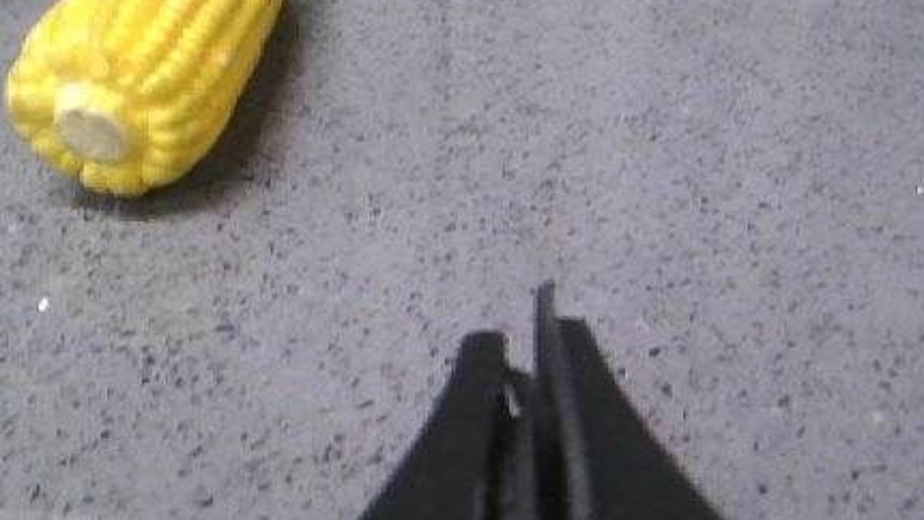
Along the approach direction, how far is the corn near x=132, y=74 past the fingertips? (in cm) Tell me briefly.
13.9 cm forward.
For alignment with the corn near x=132, y=74, would you move the gripper left or right? Tell me briefly.
My answer: left.
